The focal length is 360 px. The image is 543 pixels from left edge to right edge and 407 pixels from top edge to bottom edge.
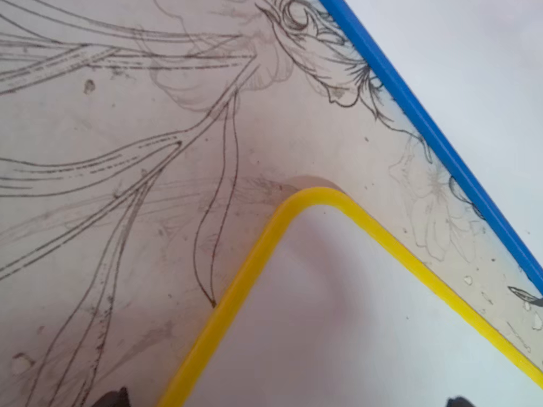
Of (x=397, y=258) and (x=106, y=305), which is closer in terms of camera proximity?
(x=106, y=305)

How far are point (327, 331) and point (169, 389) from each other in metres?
0.051

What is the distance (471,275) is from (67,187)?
0.492 ft

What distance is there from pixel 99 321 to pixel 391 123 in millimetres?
120

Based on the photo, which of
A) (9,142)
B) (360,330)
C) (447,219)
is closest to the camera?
(9,142)

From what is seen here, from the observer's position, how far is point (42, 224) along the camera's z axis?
0.097 m

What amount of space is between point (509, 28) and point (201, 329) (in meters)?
0.197

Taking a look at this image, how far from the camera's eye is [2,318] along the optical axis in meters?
0.091

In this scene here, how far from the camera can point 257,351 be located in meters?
0.112

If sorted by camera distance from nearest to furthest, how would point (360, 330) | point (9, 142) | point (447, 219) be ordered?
point (9, 142), point (360, 330), point (447, 219)

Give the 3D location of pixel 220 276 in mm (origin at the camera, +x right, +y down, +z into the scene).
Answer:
(-15, 21, 111)

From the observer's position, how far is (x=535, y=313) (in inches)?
6.25

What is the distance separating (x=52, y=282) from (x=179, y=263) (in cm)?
3.1

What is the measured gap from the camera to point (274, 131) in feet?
0.411

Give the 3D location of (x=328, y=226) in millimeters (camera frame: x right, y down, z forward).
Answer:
(20, 8, 127)

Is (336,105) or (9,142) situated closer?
(9,142)

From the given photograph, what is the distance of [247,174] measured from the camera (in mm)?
120

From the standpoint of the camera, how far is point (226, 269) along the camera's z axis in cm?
11.2

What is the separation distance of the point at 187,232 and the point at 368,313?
6.9cm

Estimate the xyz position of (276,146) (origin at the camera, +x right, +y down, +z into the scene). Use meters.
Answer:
(0.002, -0.018, 0.125)

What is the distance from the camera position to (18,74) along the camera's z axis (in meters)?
0.101

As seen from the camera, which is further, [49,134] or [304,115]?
[304,115]

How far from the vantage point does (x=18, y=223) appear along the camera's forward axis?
9.5 cm
